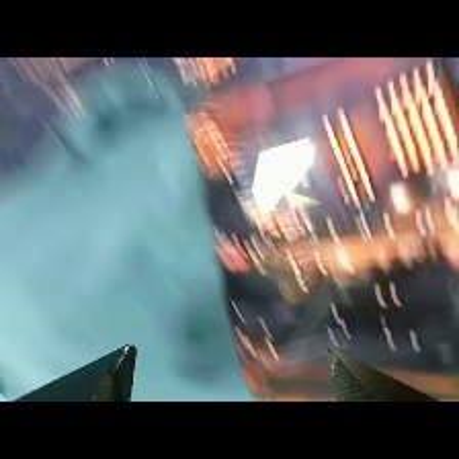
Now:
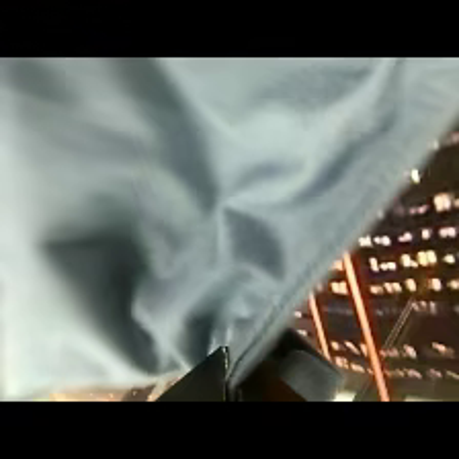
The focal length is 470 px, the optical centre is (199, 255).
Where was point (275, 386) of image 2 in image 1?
on the gripper
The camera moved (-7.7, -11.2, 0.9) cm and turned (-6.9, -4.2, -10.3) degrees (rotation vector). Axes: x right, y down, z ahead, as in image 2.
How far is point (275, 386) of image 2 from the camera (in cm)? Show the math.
Same point in image 1: it moves with the camera, so can't triangulate
Depth ≈ 12.4 cm
